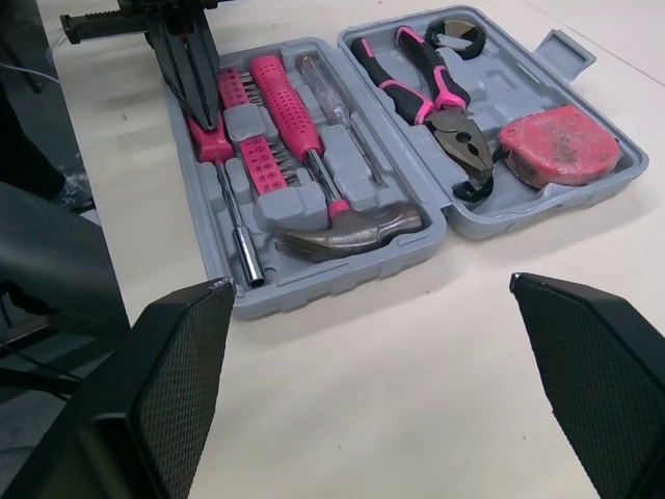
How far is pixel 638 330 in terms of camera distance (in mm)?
65

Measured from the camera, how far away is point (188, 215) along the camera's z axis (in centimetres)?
23.3

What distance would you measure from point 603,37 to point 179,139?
344 mm

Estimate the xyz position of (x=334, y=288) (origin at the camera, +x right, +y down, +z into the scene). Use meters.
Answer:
(0.000, 0.017, 0.199)

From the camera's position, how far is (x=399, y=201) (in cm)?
22.5

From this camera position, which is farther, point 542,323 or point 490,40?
point 490,40

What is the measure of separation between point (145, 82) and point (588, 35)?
1.178ft

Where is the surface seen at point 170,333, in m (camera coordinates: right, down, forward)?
(-0.028, 0.013, 0.069)

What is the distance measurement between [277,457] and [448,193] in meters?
0.153

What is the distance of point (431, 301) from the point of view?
0.652 ft

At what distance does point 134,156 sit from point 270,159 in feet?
0.314

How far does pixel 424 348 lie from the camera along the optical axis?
184 millimetres

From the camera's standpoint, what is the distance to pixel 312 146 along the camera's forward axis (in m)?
0.246

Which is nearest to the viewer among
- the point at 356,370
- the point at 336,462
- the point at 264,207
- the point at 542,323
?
the point at 542,323

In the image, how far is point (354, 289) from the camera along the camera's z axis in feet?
0.673

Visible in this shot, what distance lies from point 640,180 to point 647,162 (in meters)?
0.021

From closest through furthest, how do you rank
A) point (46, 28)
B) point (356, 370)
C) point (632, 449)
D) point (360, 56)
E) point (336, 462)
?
point (632, 449)
point (336, 462)
point (356, 370)
point (360, 56)
point (46, 28)

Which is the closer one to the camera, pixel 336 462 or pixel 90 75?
pixel 336 462

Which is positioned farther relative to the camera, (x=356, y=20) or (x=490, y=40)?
(x=356, y=20)

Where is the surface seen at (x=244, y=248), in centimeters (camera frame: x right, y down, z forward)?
(-4.6, -0.2, 20.8)

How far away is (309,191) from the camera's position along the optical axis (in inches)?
8.91

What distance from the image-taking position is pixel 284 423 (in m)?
0.168

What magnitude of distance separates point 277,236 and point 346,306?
5.1 centimetres
